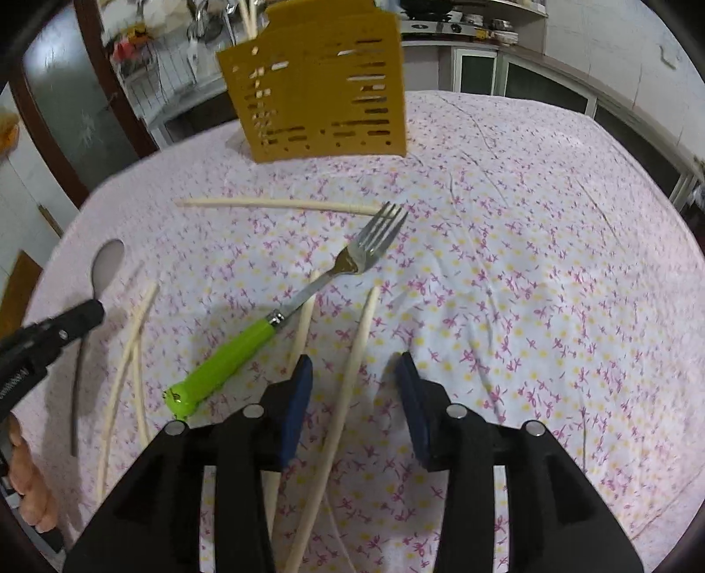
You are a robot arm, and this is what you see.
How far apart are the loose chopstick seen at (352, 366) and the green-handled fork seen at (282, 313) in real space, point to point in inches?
roughly 1.9 inches
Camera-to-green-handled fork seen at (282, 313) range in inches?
roughly 5.6 inches
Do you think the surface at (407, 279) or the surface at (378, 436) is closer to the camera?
the surface at (378, 436)
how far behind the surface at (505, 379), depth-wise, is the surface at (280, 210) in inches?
roughly 3.2 inches
